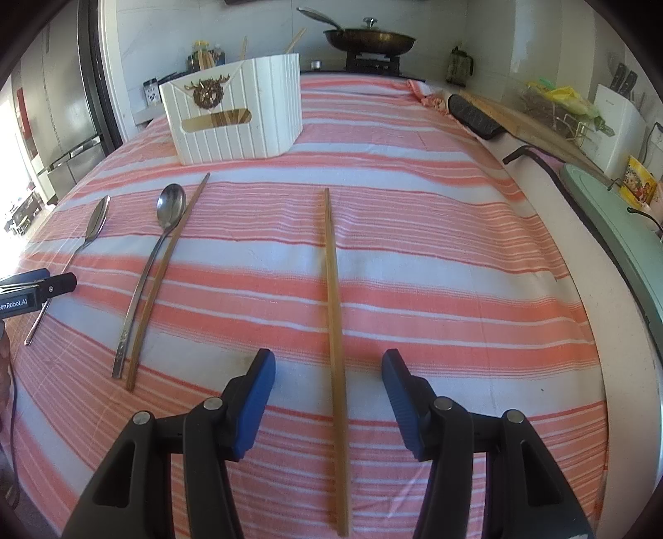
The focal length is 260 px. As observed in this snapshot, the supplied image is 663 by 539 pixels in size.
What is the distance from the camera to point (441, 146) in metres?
0.276

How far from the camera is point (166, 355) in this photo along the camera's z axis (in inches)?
4.84

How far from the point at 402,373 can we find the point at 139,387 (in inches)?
5.58

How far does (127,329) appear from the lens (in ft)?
0.430

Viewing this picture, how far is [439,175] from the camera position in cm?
23.2

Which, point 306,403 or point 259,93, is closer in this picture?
point 306,403

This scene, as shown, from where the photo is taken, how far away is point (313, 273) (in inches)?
6.24

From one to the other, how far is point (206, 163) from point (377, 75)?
0.610 metres

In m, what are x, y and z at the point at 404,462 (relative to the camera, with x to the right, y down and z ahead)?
(0.034, 0.079, 0.090)

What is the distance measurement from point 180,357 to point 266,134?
240 millimetres

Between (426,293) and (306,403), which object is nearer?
(306,403)

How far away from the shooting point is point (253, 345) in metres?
0.129

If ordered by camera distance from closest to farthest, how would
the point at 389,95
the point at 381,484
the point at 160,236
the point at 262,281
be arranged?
the point at 381,484, the point at 262,281, the point at 160,236, the point at 389,95

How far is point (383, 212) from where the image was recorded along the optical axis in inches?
7.65

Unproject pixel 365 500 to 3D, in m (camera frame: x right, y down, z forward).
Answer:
(0.017, 0.092, 0.080)

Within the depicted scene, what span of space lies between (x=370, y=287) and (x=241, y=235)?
10.3 cm

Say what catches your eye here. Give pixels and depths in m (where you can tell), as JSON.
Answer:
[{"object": "single chopstick", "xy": [333, 290], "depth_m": 0.150}, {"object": "striped cloth", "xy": [414, 248], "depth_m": 0.169}, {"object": "pan", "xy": [368, 40]}, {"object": "white utensil holder", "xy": [235, 116], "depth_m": 0.220}, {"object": "cutting board", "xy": [530, 124]}, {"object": "smaller spoon", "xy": [170, 207], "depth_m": 0.190}]

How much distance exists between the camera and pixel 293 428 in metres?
0.103
